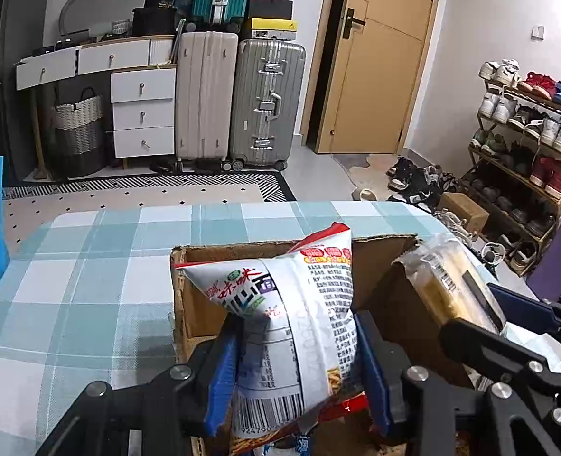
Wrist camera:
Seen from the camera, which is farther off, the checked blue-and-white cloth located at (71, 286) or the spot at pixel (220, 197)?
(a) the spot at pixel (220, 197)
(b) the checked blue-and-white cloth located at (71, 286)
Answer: a
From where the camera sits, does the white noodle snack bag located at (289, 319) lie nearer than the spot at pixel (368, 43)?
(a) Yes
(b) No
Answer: a
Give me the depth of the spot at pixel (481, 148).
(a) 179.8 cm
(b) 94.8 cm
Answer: a
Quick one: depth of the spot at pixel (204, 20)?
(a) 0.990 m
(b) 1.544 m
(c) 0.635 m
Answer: b
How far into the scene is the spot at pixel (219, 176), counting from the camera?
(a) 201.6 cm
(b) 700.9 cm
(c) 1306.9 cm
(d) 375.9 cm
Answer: a
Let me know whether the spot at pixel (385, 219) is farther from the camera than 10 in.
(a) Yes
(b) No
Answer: a
